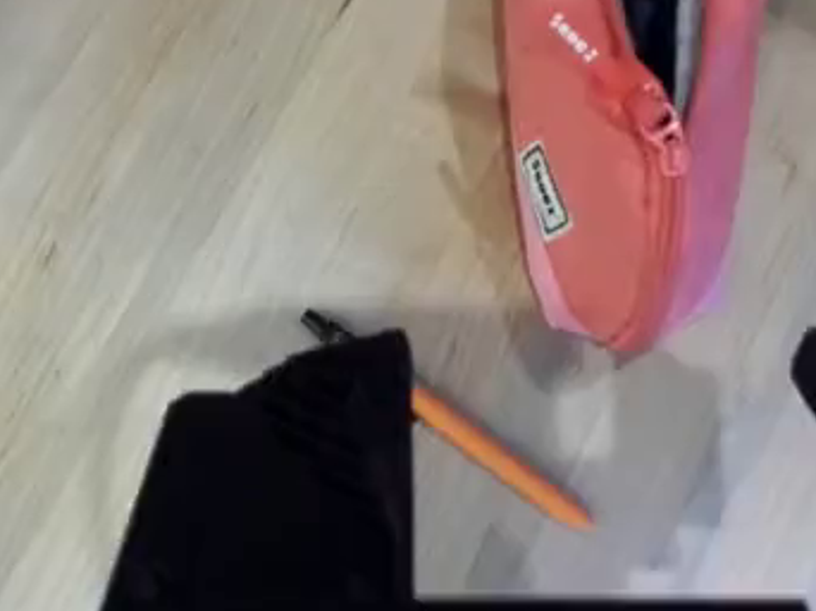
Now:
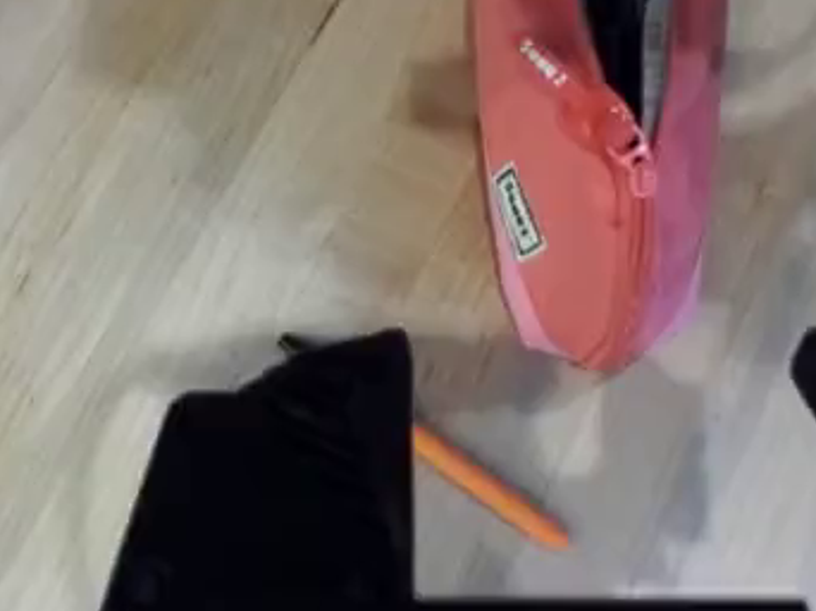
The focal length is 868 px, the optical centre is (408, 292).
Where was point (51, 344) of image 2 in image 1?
[76, 316]
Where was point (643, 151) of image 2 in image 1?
[674, 129]
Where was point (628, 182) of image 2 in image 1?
[659, 161]
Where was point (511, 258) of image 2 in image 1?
[537, 238]
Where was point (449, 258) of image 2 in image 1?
[474, 236]
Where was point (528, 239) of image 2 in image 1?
[554, 218]
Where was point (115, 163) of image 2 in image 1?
[141, 136]
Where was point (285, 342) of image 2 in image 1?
[308, 318]
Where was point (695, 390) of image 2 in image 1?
[722, 372]
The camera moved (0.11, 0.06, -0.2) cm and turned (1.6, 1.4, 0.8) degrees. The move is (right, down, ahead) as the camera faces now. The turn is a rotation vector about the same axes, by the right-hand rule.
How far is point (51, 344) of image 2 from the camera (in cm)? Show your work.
Same point in image 1: (76, 316)
Lens distortion: small
Corrected for the turn = (76, 316) rotated by (-1.6, -1.4, -0.8) degrees = (52, 345)
Parallax in x = 52 − 51 = 1 px, too small to triangulate
Estimated depth ≈ 36.5 cm
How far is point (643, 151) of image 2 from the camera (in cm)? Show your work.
Same point in image 1: (674, 129)
Lens distortion: small
Corrected for the turn = (674, 129) rotated by (-1.6, -1.4, -0.8) degrees = (648, 152)
Parallax in x = 648 − 643 = 5 px, too small to triangulate
Estimated depth ≈ 29.2 cm
